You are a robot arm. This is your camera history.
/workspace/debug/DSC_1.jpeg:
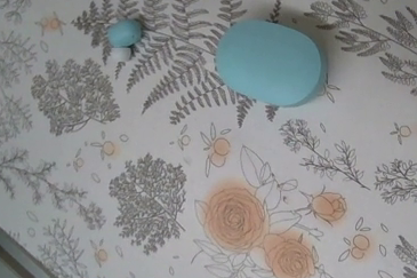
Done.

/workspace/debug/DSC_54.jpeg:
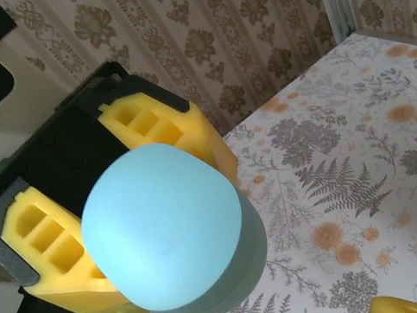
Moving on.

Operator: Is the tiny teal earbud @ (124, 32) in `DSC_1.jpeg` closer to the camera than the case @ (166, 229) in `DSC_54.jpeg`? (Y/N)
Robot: N
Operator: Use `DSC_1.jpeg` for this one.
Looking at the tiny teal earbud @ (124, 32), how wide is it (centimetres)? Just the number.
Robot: 2.1
